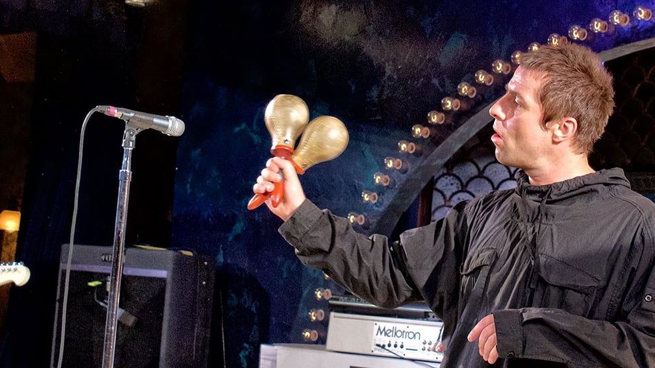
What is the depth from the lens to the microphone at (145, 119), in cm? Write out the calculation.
Edge pixels: (95, 110), (185, 128)
Actual size across the view ≈ 24.5 cm
Size in the image = √((185 − 95)² + (128 − 110)²) = 92 px
Focal length ≈ 1000 px
Distance = focal length × actual size / size in the image = 1000 × 24.5 / 92 = 266.3 cm
